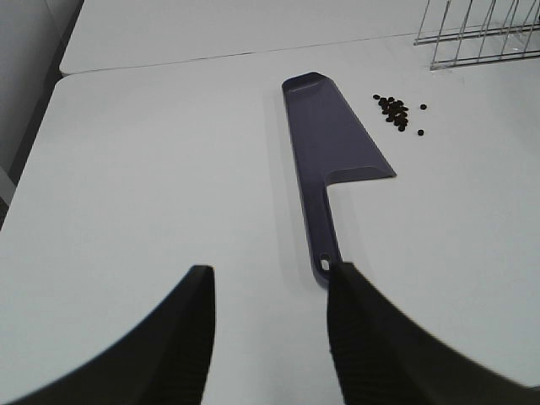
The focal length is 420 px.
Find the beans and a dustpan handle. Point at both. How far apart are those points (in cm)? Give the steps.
Beans: pixel (395, 110), depth: about 44.6 cm
Dustpan handle: pixel (325, 245), depth: about 34.8 cm
Offset across the image: about 15.6 cm
Depth offset = 44.6 - 34.8 = 9.8 cm
Total distance = sqrt(offset across the image^2 + depth offset^2) = sqrt(15.6^2 + 9.8^2) = 18.4 cm
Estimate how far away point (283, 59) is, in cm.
52.4
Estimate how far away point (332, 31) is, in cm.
56.0
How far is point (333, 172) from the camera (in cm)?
39.9
